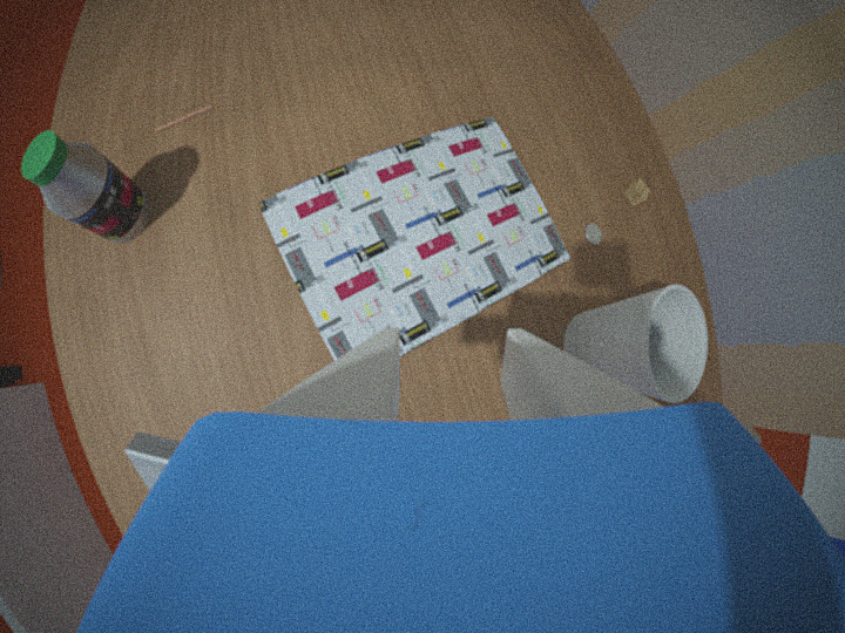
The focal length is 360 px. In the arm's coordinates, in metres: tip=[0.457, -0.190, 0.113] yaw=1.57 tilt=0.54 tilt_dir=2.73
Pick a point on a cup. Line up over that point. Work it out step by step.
Cup: pixel (627, 342)
Spot straight below the gripper: (376, 343)
Gap right in the picture ~ 0.157 m
Gap up in the picture ~ 0.001 m
Picture right, in the arm's axes = (cos(yaw), sin(yaw)) = (cos(1.57), sin(1.57)) = (0.001, 1.000)
Picture up, in the arm's axes = (-sin(yaw), cos(yaw)) = (-1.000, 0.001)
Move = gap right * picture right + gap up * picture up = 0.157 * (0.001, 1.000) + 0.001 * (-1.000, 0.001) = (-0.001, 0.157) m
New position = tip + move = (0.457, -0.190) + (-0.001, 0.157) = (0.456, -0.033) m
Distance to move = sqrt((-0.001)**2 + 0.157**2) = 0.157 m
Lined up before moving (within 0.02 m)? 0.157 >= 0.02, so no
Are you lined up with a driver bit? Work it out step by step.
Driver bit: pixel (183, 118)
Spot straight below the gripper: (376, 343)
Gap right in the picture ~ -0.177 m
Gap up in the picture ~ 0.184 m
Picture right, in the arm's axes = (cos(yaw), sin(yaw)) = (cos(1.57), sin(1.57)) = (0.001, 1.000)
Picture up, in the arm's axes = (-sin(yaw), cos(yaw)) = (-1.000, 0.001)
Move = gap right * picture right + gap up * picture up = -0.177 * (0.001, 1.000) + 0.184 * (-1.000, 0.001) = (-0.184, -0.177) m
New position = tip + move = (0.457, -0.190) + (-0.184, -0.177) = (0.273, -0.367) m
Distance to move = sqrt((-0.184)**2 + (-0.177)**2) = 0.255 m
Lined up (within 0.02 m)? 0.255 >= 0.02, so no
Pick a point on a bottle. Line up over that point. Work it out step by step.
Bottle: pixel (86, 188)
Spot straight below the gripper: (376, 343)
Gap right in the picture ~ -0.193 m
Gap up in the picture ~ 0.087 m
Picture right, in the arm's axes = (cos(yaw), sin(yaw)) = (cos(1.57), sin(1.57)) = (0.001, 1.000)
Picture up, in the arm's axes = (-sin(yaw), cos(yaw)) = (-1.000, 0.001)
Move = gap right * picture right + gap up * picture up = -0.193 * (0.001, 1.000) + 0.087 * (-1.000, 0.001) = (-0.087, -0.193) m
New position = tip + move = (0.457, -0.190) + (-0.087, -0.193) = (0.370, -0.383) m
Distance to move = sqrt((-0.087)**2 + (-0.193)**2) = 0.212 m
Lined up before moving (within 0.02 m)? 0.212 >= 0.02, so no
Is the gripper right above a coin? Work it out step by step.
Coin: pixel (593, 233)
Spot straight below the gripper: (376, 343)
Gap right in the picture ~ 0.208 m
Gap up in the picture ~ 0.107 m
Picture right, in the arm's axes = (cos(yaw), sin(yaw)) = (cos(1.57), sin(1.57)) = (0.001, 1.000)
Picture up, in the arm's axes = (-sin(yaw), cos(yaw)) = (-1.000, 0.001)
Move = gap right * picture right + gap up * picture up = 0.208 * (0.001, 1.000) + 0.107 * (-1.000, 0.001) = (-0.107, 0.208) m
New position = tip + move = (0.457, -0.190) + (-0.107, 0.208) = (0.350, 0.018) m
Distance to move = sqrt((-0.107)**2 + 0.208**2) = 0.234 m
Lined up (within 0.02 m)? 0.234 >= 0.02, so no
